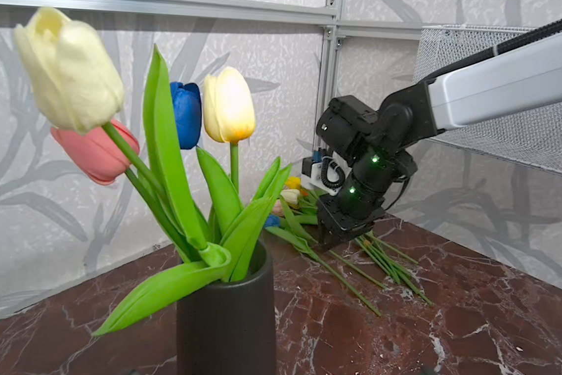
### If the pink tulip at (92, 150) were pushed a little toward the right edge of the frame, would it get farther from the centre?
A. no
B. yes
A. no

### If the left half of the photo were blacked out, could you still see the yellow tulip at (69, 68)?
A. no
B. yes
A. no

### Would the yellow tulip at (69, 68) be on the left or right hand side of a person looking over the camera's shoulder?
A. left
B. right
A. left

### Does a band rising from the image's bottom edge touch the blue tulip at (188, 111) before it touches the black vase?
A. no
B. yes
A. no

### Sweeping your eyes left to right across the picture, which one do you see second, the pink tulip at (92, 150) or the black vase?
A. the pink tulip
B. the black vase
B. the black vase

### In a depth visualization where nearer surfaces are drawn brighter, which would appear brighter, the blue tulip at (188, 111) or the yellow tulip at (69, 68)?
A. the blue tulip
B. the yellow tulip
B. the yellow tulip

